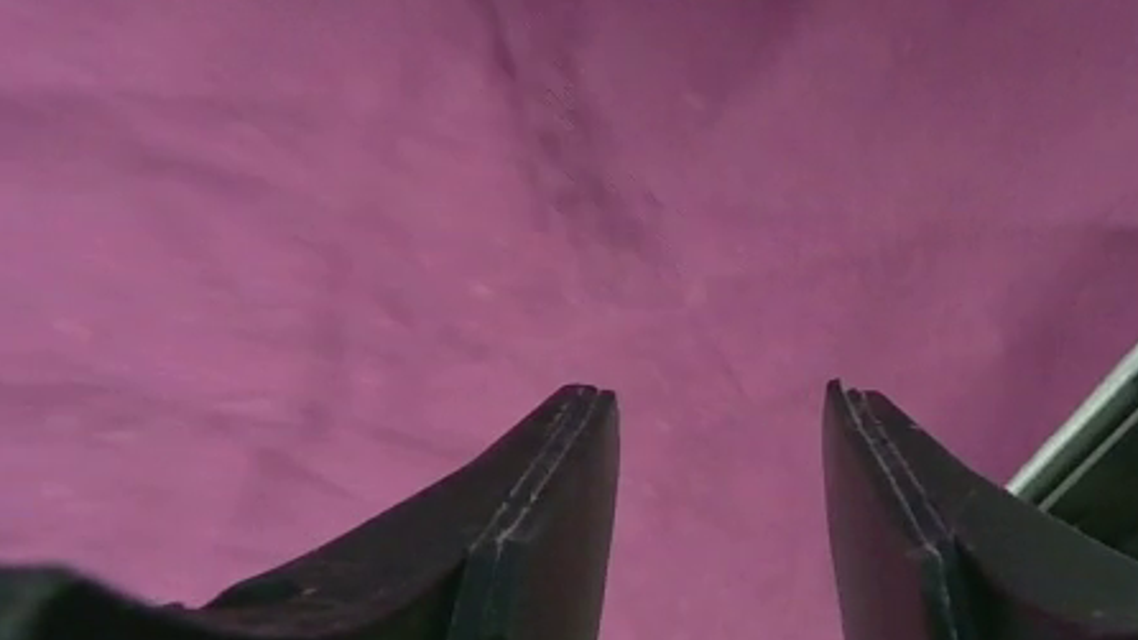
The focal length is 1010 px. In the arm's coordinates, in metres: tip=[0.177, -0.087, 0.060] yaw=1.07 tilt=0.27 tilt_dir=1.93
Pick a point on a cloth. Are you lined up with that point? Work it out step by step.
Cloth: at (429, 42)
Where the gripper would land: (654, 192)
Gap right in the picture ≈ -0.036 m
Gap up in the picture ≈ 0.034 m
Picture right, in the arm's axes = (cos(yaw), sin(yaw)) = (cos(1.07), sin(1.07)) = (0.480, 0.877)
Picture up, in the arm's axes = (-sin(yaw), cos(yaw)) = (-0.877, 0.480)
Move = gap right × picture right + gap up × picture up = -0.036 × (0.480, 0.877) + 0.034 × (-0.877, 0.480) = (-0.047, -0.015) m
New position = tip + move = (0.177, -0.087) + (-0.047, -0.015) = (0.130, -0.102) m
Distance to move = √((-0.047)² + (-0.015)²) = 0.049 m
Lined up (within 0.02 m)? 0.049 ≥ 0.02, so no
